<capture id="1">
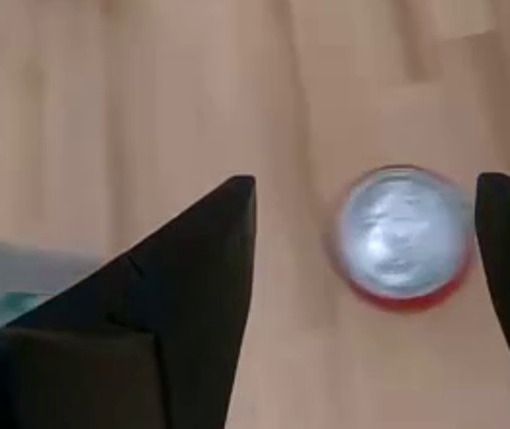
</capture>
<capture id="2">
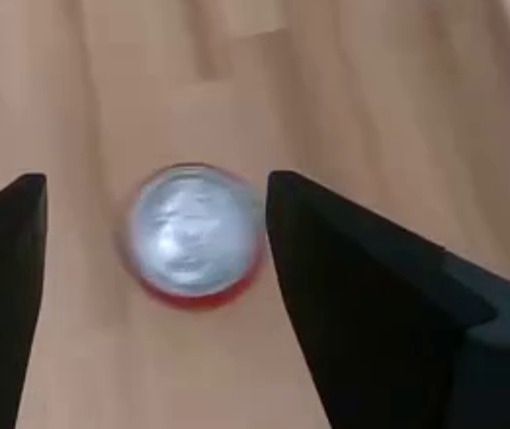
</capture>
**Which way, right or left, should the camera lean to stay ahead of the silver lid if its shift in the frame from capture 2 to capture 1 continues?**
right

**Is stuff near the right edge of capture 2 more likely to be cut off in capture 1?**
yes

